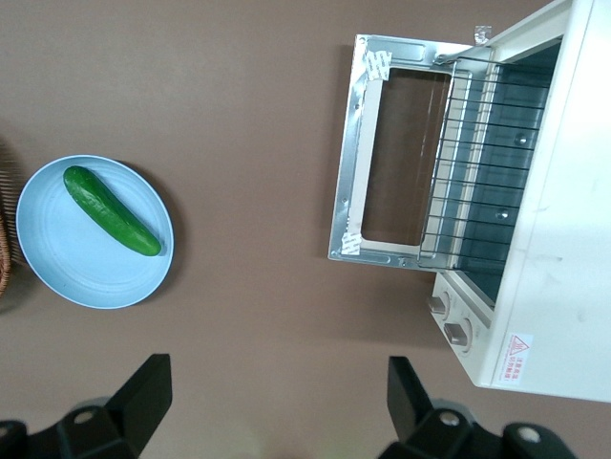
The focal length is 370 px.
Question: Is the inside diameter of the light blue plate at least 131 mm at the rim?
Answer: yes

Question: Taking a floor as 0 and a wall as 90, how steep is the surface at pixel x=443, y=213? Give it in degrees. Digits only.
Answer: 18

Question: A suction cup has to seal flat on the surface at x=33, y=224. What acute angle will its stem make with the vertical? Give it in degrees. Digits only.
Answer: 30

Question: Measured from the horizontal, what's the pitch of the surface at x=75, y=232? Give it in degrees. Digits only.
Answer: 2

